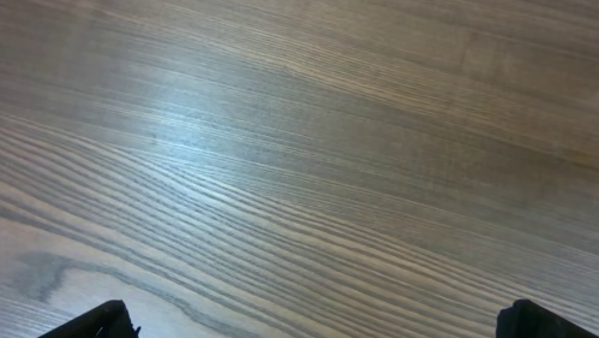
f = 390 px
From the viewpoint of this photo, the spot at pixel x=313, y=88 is 0.379 meters away.
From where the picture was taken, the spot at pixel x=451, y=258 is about 0.332 meters away.
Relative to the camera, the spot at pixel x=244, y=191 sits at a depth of 0.358 meters.
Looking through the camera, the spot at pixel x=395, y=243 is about 0.339 meters away.
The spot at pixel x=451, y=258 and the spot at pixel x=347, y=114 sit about 0.161 meters from each other.
